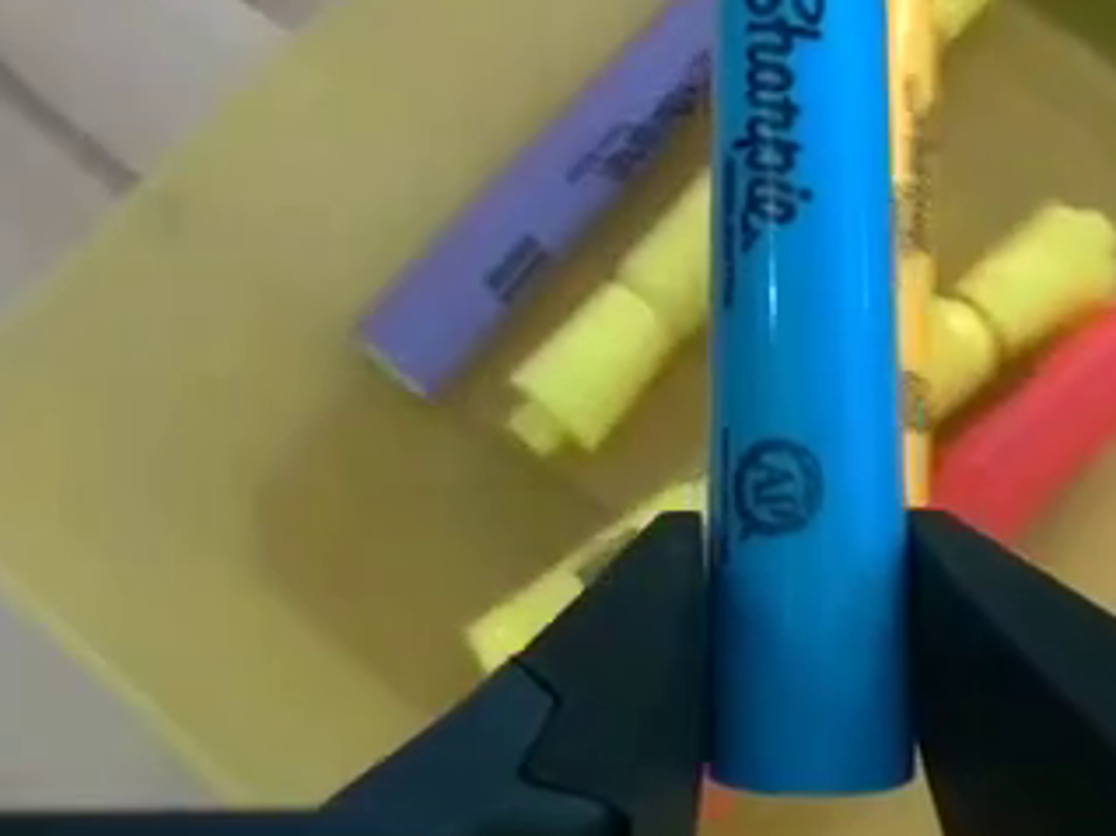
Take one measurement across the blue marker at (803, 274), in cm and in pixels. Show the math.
Real size ≈ 1.7 cm
Edges: (710, 278), (895, 272)
Size in pixels = √((895 − 710)² + (278 − 272)²) = 185 px
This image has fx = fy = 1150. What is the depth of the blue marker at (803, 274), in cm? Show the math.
Distance = focal length × real size / size in pixels = 1150 × 1.7 / 185 = 10.6 cm
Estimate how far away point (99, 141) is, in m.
0.21
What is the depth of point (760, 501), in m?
0.10
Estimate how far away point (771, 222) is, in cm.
10.1
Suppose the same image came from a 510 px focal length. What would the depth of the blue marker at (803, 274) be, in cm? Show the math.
Distance = focal length × real size / size in pixels = 510 × 1.7 / 185 = 4.7 cm
